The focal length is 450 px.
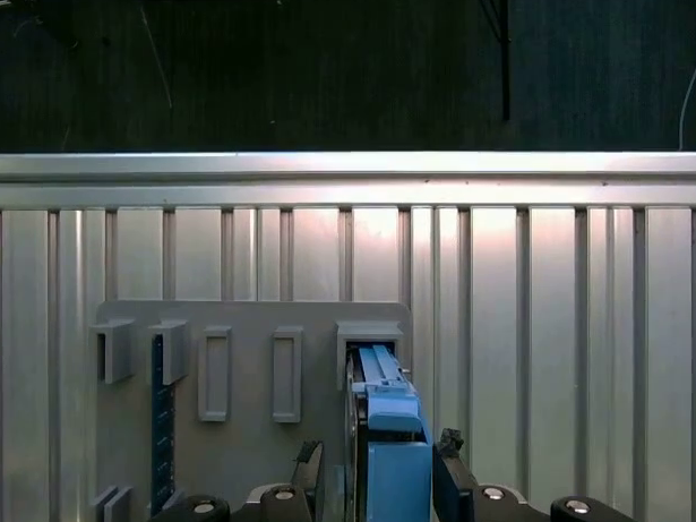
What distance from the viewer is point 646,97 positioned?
3.764 ft

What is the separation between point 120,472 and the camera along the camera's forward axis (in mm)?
292

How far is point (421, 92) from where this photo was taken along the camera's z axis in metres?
1.136

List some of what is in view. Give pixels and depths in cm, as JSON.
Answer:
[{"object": "disk", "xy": [379, 384], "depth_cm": 16.5}]

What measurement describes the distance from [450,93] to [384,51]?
200mm

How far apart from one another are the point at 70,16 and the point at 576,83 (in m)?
1.304

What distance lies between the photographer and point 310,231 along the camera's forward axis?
30.1cm

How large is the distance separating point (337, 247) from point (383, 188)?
0.050 m

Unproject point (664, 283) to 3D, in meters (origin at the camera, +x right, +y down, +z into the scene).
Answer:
(0.215, 0.015, 0.299)

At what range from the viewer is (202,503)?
101 millimetres

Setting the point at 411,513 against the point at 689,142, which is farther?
the point at 689,142

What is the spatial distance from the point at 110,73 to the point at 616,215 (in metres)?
1.237

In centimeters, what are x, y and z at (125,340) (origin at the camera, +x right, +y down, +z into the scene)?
(-14.2, 5.1, 28.3)

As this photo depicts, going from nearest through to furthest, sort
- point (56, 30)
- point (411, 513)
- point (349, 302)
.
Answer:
1. point (411, 513)
2. point (349, 302)
3. point (56, 30)

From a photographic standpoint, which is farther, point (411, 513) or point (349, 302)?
point (349, 302)

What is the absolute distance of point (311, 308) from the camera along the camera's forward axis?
0.292 meters

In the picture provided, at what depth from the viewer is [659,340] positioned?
29.8cm

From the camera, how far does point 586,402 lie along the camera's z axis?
0.298 meters
